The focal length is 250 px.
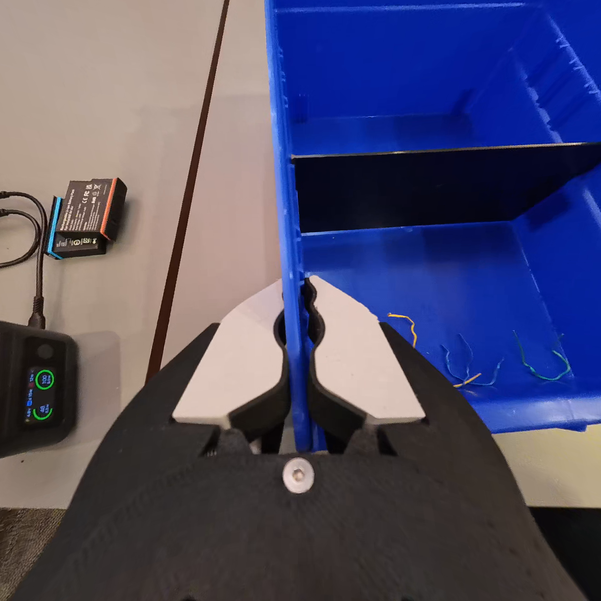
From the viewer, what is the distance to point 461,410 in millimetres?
65

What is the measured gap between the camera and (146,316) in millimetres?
202

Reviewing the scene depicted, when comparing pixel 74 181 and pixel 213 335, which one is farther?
pixel 74 181

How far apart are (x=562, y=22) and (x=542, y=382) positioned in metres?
0.251

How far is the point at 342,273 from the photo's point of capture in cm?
20.0

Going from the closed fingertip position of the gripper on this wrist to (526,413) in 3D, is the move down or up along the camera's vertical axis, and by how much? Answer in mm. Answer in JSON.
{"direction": "down", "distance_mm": 66}

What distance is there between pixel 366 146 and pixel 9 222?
0.332 m

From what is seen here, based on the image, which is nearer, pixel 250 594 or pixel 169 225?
pixel 250 594

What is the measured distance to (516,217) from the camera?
0.677 feet

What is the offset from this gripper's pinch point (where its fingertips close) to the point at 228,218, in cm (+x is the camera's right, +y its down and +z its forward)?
(-6.5, -6.3, 8.2)

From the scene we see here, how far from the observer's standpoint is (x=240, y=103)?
266 mm

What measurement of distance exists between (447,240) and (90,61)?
16.99 inches

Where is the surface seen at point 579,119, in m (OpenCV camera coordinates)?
(0.185, -0.120, 0.167)

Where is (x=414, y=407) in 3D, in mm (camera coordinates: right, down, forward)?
(30, 28, 65)

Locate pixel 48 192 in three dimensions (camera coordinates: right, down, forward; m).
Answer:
(-0.235, -0.100, 0.235)

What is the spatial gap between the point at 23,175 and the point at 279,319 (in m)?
0.319

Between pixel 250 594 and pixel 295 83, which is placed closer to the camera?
pixel 250 594

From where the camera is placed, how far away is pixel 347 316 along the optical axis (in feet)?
0.318

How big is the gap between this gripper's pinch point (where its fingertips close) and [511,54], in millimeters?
268

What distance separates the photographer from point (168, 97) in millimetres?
274

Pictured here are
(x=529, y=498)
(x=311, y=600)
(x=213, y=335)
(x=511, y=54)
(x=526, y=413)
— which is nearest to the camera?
(x=311, y=600)

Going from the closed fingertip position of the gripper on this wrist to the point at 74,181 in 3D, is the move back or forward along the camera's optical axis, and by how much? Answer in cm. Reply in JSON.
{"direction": "forward", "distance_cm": 7.3}

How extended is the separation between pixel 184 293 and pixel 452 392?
19.3 cm

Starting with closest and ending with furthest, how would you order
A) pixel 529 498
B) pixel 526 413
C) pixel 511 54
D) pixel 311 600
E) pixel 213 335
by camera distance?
1. pixel 311 600
2. pixel 213 335
3. pixel 526 413
4. pixel 529 498
5. pixel 511 54

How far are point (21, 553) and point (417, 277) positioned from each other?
1.205 metres

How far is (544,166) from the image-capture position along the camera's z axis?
155mm

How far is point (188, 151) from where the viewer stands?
254mm
